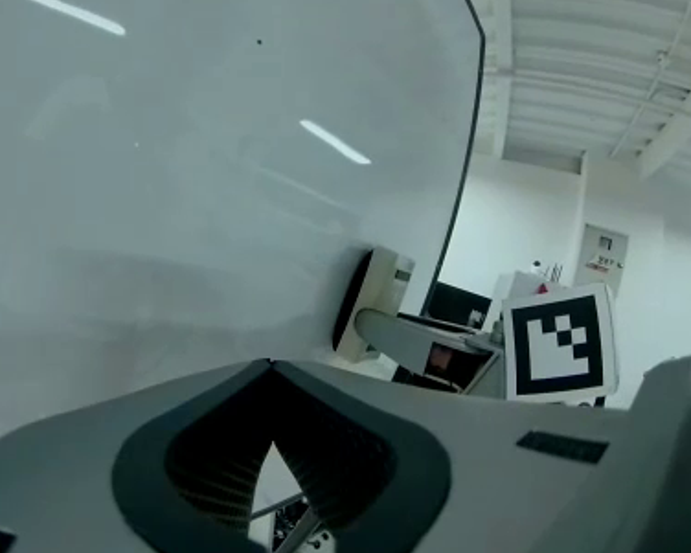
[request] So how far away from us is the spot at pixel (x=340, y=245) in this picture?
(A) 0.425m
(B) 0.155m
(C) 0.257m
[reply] (C) 0.257m
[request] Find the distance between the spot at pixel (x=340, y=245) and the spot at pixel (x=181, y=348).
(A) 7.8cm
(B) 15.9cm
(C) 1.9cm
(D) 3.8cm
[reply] (B) 15.9cm
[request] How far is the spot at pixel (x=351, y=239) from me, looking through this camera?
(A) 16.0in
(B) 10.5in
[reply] (B) 10.5in
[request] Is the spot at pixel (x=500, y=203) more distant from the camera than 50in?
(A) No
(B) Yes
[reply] (B) Yes
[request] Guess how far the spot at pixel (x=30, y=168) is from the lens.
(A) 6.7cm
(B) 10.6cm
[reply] (A) 6.7cm
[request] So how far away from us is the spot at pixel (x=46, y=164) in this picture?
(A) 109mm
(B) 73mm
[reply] (B) 73mm
